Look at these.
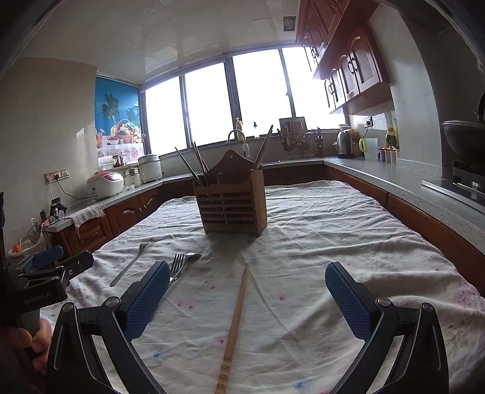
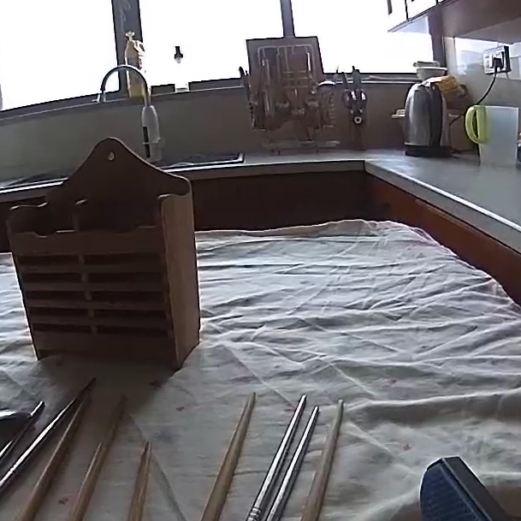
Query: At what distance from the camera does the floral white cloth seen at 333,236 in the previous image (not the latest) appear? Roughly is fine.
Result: 33 cm
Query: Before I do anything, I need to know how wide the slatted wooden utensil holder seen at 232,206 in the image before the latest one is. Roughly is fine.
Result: 16 cm
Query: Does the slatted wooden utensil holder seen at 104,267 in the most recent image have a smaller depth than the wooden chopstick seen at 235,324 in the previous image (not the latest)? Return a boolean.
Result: False
